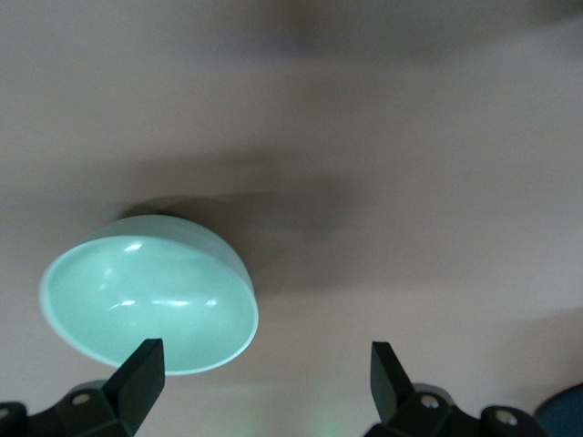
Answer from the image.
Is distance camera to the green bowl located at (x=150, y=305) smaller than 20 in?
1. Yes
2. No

1. Yes

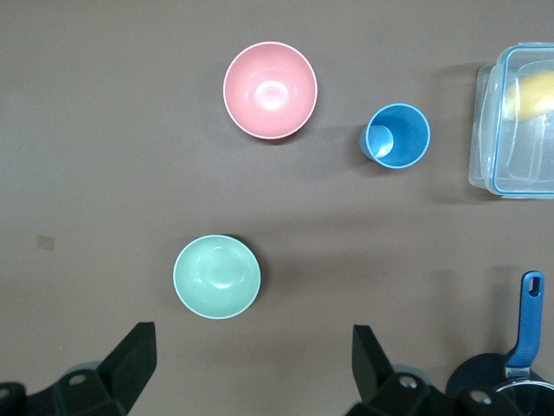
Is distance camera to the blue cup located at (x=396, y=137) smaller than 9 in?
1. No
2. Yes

1. No

